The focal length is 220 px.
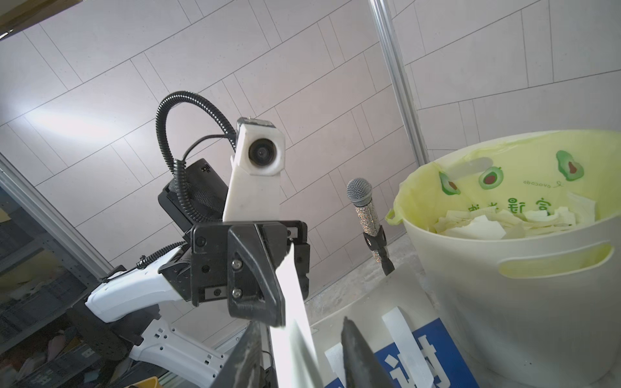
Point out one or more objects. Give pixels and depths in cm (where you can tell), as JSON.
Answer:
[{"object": "receipt", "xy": [291, 319]}, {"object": "cream bin", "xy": [503, 251], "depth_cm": 23.6}, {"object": "microphone", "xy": [366, 207], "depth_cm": 44.4}]

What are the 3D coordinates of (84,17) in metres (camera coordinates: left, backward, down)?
(0.498, -0.503, -0.408)

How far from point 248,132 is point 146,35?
0.599m

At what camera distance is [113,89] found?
54.8 centimetres

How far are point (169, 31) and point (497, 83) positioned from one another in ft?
2.512

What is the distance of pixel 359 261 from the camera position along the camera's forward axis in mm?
836

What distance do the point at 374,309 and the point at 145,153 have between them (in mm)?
665

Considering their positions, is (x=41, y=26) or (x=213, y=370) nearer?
(x=213, y=370)

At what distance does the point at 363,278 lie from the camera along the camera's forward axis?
70.6cm

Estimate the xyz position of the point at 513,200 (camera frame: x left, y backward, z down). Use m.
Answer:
(-0.391, -0.400, -0.009)

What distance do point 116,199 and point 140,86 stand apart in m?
0.295

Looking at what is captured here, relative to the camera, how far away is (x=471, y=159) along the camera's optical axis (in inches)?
16.48

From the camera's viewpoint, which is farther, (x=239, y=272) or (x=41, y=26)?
(x=41, y=26)

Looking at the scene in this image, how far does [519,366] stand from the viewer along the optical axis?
33.1 cm

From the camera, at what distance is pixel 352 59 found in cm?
65.6

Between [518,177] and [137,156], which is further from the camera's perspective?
[137,156]

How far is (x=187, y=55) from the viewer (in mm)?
566

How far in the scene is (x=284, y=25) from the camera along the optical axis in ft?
1.957
